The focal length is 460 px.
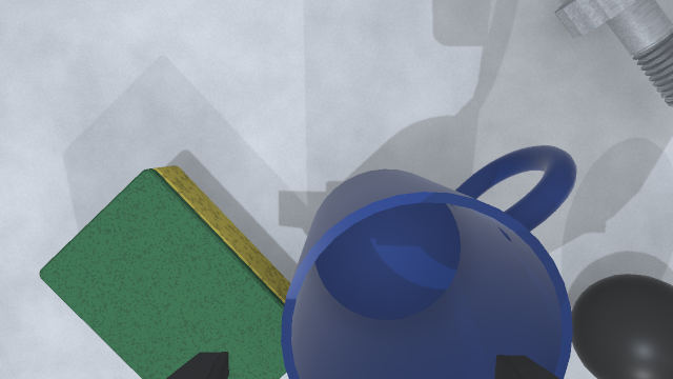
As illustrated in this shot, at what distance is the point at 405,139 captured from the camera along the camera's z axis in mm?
238

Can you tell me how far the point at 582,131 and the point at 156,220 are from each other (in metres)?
0.216

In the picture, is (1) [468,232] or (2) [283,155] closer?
(1) [468,232]

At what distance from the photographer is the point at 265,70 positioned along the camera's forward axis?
0.772 ft

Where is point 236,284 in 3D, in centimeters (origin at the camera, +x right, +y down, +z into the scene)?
(-4.6, 4.4, 20.9)

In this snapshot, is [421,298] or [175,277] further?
[421,298]

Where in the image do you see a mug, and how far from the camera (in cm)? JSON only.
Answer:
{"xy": [430, 277], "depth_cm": 24.1}

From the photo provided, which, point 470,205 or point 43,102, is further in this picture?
point 43,102

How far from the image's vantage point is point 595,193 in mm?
240

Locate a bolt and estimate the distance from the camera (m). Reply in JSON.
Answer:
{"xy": [633, 32], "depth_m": 0.203}

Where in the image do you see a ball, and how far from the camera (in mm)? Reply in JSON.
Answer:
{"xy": [625, 327], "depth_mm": 198}

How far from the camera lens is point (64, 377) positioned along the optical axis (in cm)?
25.3

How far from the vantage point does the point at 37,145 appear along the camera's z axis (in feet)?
0.788

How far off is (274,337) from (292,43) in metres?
0.145

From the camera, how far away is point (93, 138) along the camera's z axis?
23.9cm

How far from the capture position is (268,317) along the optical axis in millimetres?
210

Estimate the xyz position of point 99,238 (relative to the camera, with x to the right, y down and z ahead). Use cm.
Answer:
(-10.8, 2.2, 20.7)

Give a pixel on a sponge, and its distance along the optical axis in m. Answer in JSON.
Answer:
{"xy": [172, 281], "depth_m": 0.209}

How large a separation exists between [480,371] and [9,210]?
0.246 metres

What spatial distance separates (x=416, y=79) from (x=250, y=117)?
3.48 inches

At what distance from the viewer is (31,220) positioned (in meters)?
0.244
